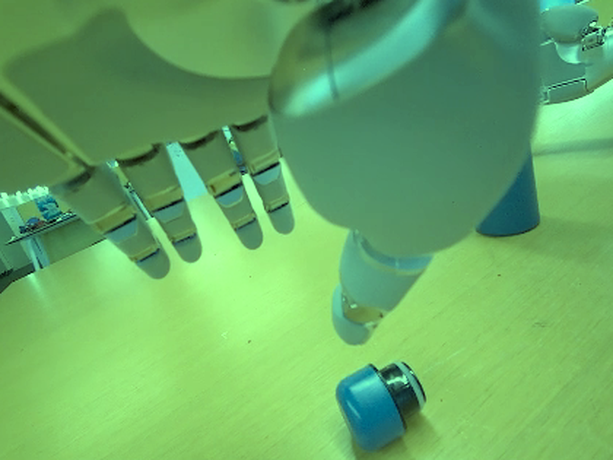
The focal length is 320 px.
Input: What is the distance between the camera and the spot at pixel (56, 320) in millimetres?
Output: 645
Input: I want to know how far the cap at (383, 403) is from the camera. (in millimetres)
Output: 216
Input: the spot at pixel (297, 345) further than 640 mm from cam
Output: no
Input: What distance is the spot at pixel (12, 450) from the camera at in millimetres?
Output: 327
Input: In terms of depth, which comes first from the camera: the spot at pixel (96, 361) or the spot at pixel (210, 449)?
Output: spot at pixel (210, 449)
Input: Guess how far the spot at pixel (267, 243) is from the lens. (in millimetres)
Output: 655
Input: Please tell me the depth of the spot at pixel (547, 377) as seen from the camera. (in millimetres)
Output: 237
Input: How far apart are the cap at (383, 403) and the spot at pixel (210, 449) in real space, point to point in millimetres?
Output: 146
